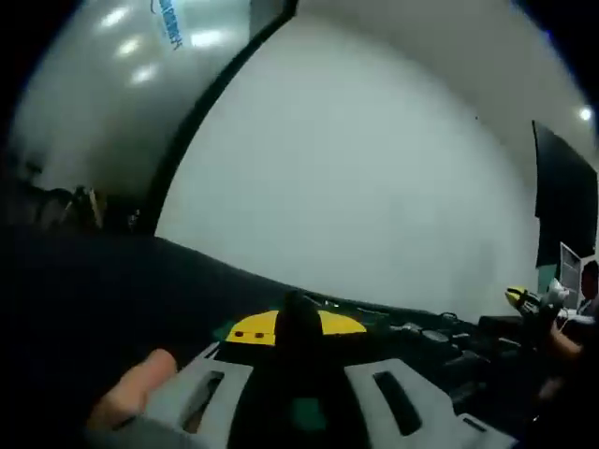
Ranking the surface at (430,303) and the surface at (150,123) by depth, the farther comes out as the surface at (430,303).
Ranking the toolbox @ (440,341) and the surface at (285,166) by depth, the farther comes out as the surface at (285,166).
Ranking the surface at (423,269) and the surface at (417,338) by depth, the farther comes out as the surface at (423,269).
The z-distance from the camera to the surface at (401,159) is 30 inches.
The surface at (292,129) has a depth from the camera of 27 inches.
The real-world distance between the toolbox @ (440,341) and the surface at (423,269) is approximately 24 inches.
